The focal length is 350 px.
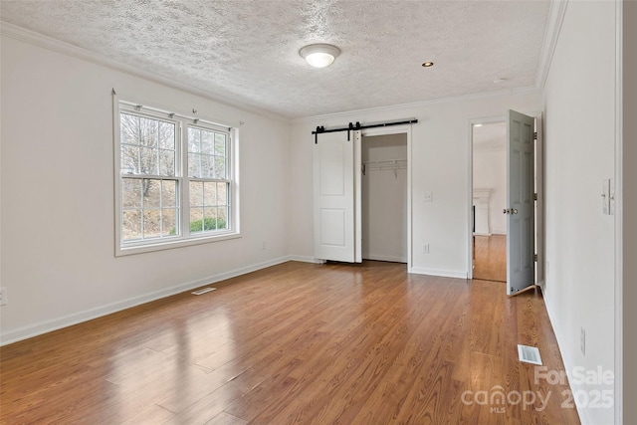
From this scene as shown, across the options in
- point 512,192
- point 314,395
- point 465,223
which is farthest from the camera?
point 465,223

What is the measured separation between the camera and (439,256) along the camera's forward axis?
5.03 m

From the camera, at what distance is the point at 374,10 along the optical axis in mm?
2562

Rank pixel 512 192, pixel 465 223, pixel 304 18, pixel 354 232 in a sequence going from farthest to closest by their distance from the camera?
pixel 354 232 → pixel 465 223 → pixel 512 192 → pixel 304 18

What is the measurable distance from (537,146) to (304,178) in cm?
354

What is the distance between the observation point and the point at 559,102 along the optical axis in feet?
8.92

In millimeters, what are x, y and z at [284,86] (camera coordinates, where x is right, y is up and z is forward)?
(-427, 1572, 4332)

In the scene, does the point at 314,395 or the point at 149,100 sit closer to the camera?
the point at 314,395

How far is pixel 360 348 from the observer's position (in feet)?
8.62

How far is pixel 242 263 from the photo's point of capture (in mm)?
5250

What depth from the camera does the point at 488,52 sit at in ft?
10.9

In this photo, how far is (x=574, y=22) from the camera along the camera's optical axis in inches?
79.7

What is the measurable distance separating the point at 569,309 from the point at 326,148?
423 cm

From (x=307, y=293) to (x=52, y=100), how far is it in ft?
10.3

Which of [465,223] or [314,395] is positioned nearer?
[314,395]

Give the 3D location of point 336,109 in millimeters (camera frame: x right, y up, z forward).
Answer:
(293, 1630, 5539)

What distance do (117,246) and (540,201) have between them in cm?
471

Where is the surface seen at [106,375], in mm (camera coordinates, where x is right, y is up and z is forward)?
(-1376, -1057, 2256)

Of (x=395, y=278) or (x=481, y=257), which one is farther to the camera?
(x=481, y=257)

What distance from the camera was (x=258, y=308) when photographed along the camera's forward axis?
361cm

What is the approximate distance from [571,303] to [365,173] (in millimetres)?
4530

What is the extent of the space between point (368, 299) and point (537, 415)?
2.17 metres

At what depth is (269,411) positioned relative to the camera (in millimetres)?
1866
